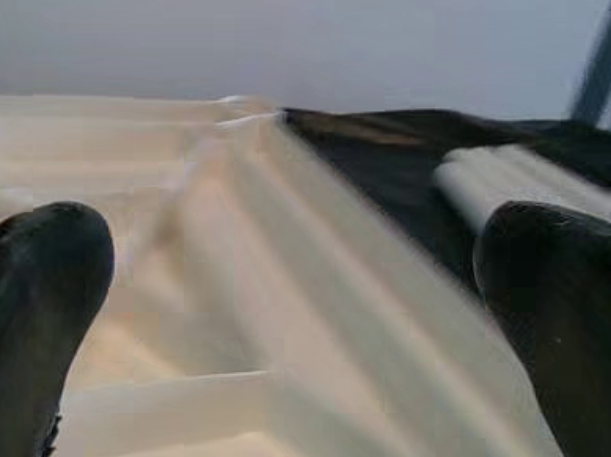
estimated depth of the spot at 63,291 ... 0.083 m.
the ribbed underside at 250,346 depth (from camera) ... 0.308 m.
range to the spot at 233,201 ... 0.434 m.
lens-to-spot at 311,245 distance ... 0.391 m.
